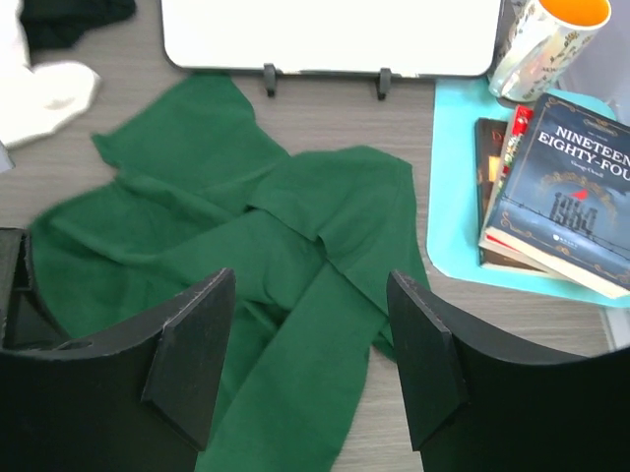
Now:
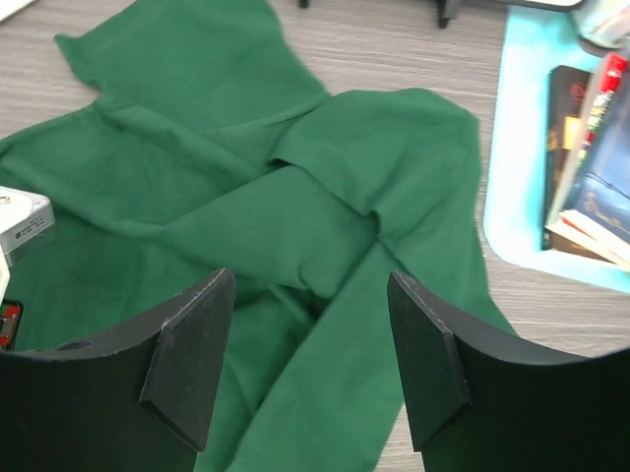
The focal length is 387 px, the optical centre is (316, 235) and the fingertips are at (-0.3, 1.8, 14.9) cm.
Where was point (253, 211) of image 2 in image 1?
[226, 243]
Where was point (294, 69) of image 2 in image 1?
[263, 140]
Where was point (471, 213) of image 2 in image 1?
[408, 237]
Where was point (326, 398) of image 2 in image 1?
[290, 391]
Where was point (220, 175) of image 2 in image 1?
[206, 221]
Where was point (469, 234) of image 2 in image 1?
[405, 253]
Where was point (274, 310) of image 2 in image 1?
[244, 321]
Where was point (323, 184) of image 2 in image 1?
[282, 221]
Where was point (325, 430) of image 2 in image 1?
[290, 418]
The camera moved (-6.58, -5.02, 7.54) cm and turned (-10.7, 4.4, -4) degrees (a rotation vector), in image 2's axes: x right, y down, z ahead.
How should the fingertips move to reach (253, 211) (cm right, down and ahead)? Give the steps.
Match in image 1: (226, 243)
Lens distortion: small
With the camera's turn undone = (226, 243) rotated by (10.7, -4.4, 4) degrees = (195, 162)
Shift in x = 195 - 253 = -58 px
Pixels from centre = 195 - 316 = -121 px
Depth = (focal length * move right - pixels from centre * move ahead) / shift = (387 * (-6.58) - (-121) * 7.54) / (-58) = (-2546.46 - (-912.34)) / (-58) = -1634.12 / (-58) = 28.2 cm
Right of the camera = (x - centre x) * depth / focal length = (253 - 316) * 28.2 / 387 = -4.6 cm
Down from the camera = (y - centre y) * depth / focal length = (211 - 235) * 28.2 / 387 = -1.7 cm
From the fingertips = (right, down, depth) - fingertips = (-4.6, -1.7, 28.2) - (-0.3, 1.8, 14.9) = (-4.3, -3.5, 13.3) cm
Between the fingers? no
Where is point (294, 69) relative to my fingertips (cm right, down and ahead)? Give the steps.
Match in image 1: (263, 140)
Lens distortion: small
With the camera's turn undone = (263, 140) rotated by (10.7, -4.4, 4) degrees = (238, 52)
Shift in x = 238 - 294 = -56 px
Pixels from centre = 238 - 316 = -78 px
Depth = (focal length * move right - pixels from centre * move ahead) / shift = (387 * (-6.58) - (-78) * 7.54) / (-56) = (-2546.46 - (-588.12)) / (-56) = -1958.34 / (-56) = 35.0 cm
Right of the camera ≈ -2.0 cm
Down from the camera ≈ -15.2 cm
From the fingertips = (right, down, depth) - fingertips = (-2.0, -15.2, 35.0) - (-0.3, 1.8, 14.9) = (-1.7, -17.0, 20.1) cm
Between the fingers? no
